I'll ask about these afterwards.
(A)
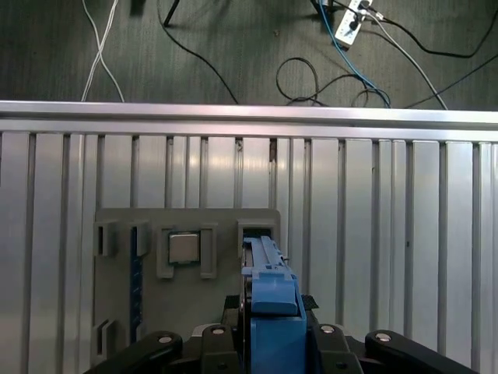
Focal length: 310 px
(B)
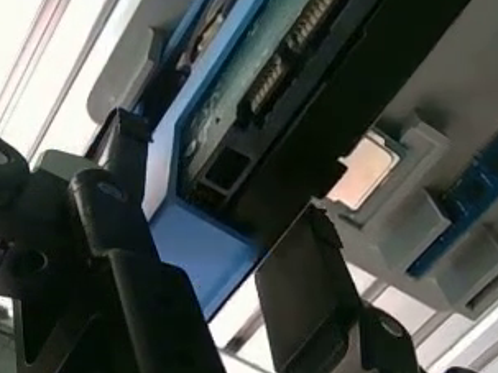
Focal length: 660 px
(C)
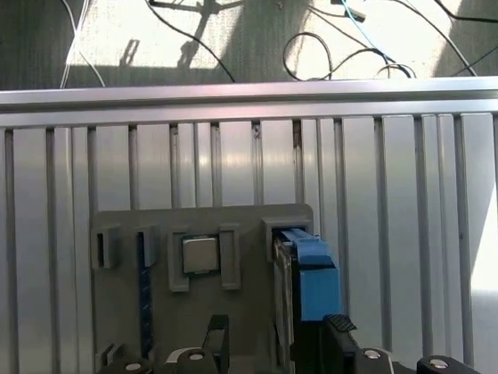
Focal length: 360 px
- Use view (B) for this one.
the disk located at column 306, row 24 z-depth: 11.7cm.
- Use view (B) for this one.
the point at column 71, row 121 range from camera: 28.3cm.
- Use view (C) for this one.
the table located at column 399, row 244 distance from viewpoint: 34.2cm.
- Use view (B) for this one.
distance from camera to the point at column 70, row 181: 11.2cm.
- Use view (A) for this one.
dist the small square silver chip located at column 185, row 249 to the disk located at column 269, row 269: 20.6cm.
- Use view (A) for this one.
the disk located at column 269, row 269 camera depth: 14.7cm.
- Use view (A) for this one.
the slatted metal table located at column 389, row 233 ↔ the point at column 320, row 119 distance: 15.6cm.
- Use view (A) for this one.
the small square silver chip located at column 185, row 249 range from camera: 33.6cm.
